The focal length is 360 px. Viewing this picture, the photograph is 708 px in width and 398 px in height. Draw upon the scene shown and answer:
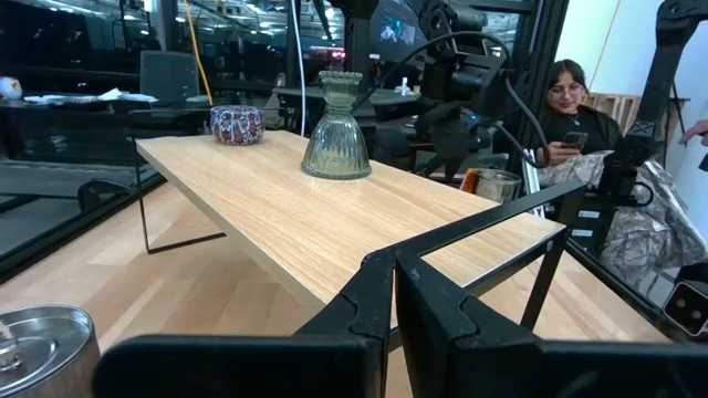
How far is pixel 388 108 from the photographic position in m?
1.247

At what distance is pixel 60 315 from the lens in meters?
0.214

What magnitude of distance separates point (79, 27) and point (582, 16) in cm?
447.1

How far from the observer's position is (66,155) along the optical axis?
10.770 feet

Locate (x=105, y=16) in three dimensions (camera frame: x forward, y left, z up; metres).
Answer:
(3.168, 2.252, 1.669)

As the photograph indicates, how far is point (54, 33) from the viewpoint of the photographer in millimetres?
3119

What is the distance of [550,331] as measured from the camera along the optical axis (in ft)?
1.213

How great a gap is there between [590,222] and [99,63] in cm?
403.0

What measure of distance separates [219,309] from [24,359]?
0.604 ft

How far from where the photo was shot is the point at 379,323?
6.3 centimetres

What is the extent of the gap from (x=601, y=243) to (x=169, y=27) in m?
3.783

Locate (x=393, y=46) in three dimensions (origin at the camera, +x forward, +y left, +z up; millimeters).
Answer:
(1357, -137, 591)

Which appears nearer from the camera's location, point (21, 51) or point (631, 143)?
point (631, 143)

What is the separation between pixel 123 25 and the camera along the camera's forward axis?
3.213m

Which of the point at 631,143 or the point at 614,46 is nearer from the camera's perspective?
the point at 631,143

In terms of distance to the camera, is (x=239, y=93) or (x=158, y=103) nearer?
(x=158, y=103)

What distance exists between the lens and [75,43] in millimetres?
3175

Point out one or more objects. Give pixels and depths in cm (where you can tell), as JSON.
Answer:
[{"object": "purple puck", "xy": [236, 125], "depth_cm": 40.8}, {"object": "person", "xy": [570, 94]}]
